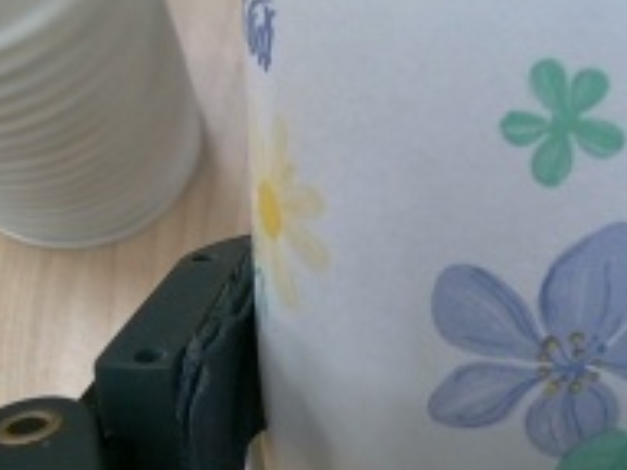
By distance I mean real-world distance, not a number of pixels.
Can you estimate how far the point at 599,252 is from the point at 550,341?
1.0 centimetres.
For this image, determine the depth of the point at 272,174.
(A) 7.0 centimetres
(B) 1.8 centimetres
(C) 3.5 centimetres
A
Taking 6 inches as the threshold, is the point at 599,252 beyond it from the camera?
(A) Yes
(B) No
B
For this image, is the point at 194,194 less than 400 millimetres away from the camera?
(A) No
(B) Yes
B
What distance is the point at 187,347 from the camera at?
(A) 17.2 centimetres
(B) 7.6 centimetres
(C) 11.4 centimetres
B
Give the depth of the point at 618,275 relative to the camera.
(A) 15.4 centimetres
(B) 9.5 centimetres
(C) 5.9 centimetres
C
